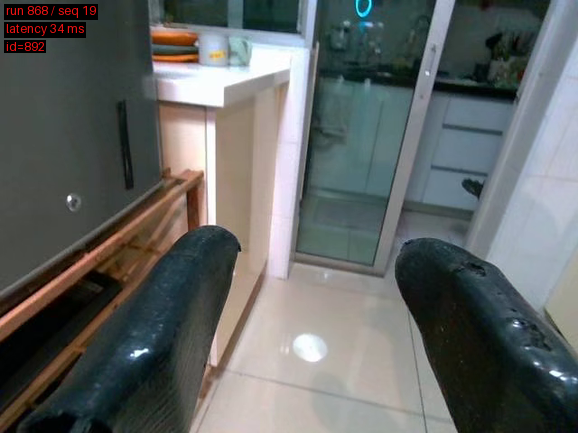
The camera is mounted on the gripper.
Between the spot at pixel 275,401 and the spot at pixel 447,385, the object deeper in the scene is the spot at pixel 275,401.
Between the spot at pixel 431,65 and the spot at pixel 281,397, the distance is 102.8 centimetres.
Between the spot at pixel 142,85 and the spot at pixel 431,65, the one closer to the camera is the spot at pixel 142,85.
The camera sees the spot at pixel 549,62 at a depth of 97.4 centimetres.
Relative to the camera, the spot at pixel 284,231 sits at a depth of 126.7 centimetres.
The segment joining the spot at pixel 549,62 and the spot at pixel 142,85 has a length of 104.7 centimetres.
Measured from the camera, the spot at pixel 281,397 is 92.2 centimetres away.
